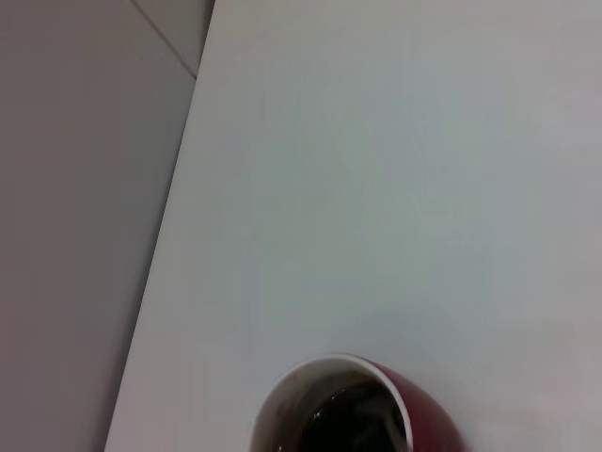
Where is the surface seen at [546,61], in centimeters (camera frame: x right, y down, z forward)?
(17.2, -11.4, 39.5)

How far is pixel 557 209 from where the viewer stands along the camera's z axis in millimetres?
342

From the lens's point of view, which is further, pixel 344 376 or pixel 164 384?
pixel 164 384

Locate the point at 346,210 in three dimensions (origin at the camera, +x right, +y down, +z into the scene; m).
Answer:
(0.038, -0.013, 0.418)

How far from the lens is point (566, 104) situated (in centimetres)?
37.2

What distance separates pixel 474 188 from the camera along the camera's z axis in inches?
14.76

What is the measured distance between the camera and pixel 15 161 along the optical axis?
0.385 metres

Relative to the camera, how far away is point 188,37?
60.7 cm

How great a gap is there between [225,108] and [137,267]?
6.93 inches

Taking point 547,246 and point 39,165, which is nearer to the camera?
point 547,246

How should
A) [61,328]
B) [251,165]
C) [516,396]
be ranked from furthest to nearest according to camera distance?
[251,165] → [61,328] → [516,396]

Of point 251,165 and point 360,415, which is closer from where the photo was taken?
point 360,415

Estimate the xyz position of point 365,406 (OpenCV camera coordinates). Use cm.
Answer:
(4.0, 10.2, 32.9)

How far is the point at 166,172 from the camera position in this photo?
538mm

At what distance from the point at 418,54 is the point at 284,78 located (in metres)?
0.129

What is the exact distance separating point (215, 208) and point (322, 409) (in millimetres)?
215

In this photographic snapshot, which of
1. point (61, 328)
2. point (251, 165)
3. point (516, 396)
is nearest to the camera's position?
point (516, 396)

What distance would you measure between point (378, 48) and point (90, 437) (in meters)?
0.376

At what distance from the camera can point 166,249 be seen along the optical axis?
49.5 centimetres

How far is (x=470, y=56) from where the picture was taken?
0.431 metres

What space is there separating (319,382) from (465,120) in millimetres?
213

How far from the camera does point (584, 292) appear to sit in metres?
0.313

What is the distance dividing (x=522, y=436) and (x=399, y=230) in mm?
148
